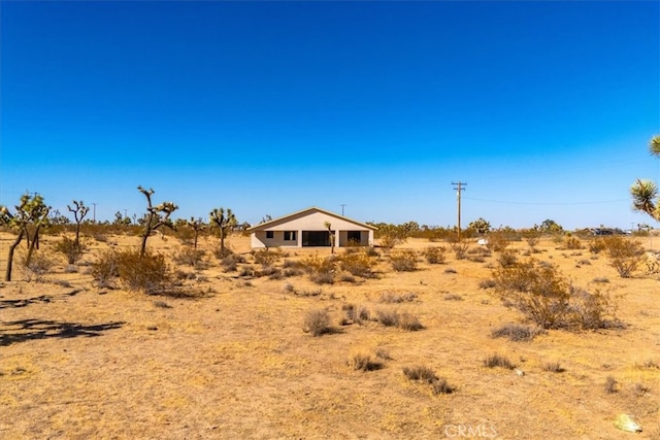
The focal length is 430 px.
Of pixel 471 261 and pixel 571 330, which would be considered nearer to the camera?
pixel 571 330

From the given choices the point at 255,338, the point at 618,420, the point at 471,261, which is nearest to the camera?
the point at 618,420

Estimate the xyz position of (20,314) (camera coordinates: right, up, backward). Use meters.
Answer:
(-7.91, -2.42, -11.05)

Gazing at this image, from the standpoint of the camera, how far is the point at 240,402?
596cm

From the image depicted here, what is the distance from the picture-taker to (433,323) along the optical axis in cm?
1124

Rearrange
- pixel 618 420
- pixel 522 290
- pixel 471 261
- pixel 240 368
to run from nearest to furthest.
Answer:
pixel 618 420, pixel 240 368, pixel 522 290, pixel 471 261

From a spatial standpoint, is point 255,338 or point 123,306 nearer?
point 255,338

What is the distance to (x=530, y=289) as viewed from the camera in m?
13.8

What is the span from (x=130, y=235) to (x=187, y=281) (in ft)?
169

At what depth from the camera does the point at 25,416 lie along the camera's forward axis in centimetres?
538

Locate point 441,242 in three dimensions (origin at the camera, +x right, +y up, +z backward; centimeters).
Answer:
(1387, -281, -5366)

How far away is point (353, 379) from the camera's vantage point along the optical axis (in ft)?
22.7

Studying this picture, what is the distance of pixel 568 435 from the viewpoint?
5.09 meters

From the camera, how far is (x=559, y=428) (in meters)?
5.27

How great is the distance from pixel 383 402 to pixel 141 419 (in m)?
3.13

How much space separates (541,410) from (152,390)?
5.45 metres

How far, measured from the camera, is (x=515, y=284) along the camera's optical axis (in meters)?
15.3

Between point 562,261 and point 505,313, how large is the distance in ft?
61.3

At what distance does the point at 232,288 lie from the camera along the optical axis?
1688cm

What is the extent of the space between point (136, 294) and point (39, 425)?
32.6 feet

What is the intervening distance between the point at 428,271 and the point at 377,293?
7660 millimetres

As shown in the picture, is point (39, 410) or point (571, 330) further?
point (571, 330)

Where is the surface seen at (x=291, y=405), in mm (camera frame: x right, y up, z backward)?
(-526, -2526, -5891)
